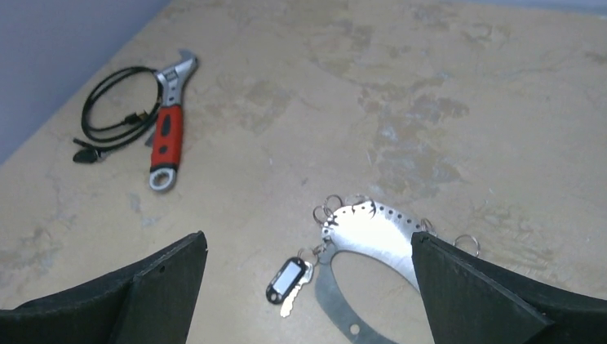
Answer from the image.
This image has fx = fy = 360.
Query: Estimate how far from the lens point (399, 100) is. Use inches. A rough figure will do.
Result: The camera is 16 in from point (399, 100).
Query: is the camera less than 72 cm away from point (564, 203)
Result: yes
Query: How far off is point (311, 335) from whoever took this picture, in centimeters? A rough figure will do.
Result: About 31 cm from the camera.
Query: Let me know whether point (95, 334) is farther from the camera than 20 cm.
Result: no
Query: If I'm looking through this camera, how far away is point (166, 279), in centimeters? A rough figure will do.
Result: The depth is 11 cm.
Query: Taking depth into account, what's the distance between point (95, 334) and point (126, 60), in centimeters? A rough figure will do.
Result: Around 65 cm.
